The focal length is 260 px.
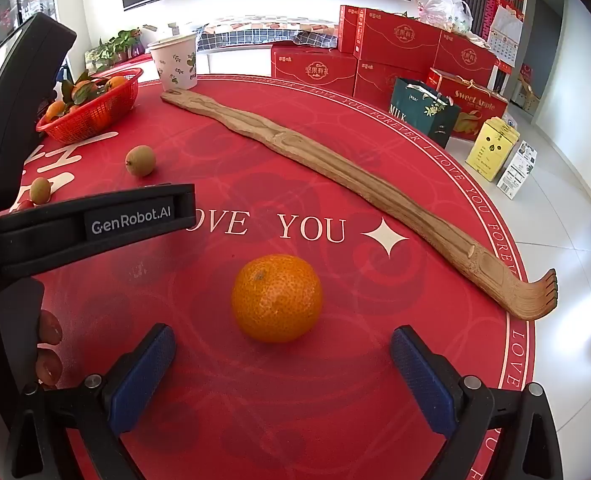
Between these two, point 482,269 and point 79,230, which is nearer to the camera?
point 79,230

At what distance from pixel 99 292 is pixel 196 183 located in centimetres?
10.1

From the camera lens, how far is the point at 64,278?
0.120 metres

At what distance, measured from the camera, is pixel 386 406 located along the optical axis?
9.3 centimetres

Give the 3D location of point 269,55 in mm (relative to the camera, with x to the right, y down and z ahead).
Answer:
(-134, -1056, 1205)

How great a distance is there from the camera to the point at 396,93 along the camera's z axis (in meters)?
0.992

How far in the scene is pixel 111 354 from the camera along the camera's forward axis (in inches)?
3.84

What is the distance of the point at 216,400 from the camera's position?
0.302 feet

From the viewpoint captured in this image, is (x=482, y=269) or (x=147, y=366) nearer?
(x=147, y=366)

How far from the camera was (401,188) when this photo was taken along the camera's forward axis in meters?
0.181

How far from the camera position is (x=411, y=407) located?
9.2 centimetres

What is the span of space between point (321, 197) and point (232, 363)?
0.114m

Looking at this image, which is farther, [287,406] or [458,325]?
[458,325]

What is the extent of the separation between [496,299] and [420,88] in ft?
3.787

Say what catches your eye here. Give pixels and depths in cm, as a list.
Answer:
- long wooden back scratcher (347, 179): 17.0 cm
- red tablecloth (238, 419): 8.8 cm

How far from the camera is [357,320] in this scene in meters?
0.119

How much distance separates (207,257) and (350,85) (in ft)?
4.292

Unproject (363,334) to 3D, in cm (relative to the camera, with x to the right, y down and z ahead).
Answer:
(3.3, 4.4, 11.4)
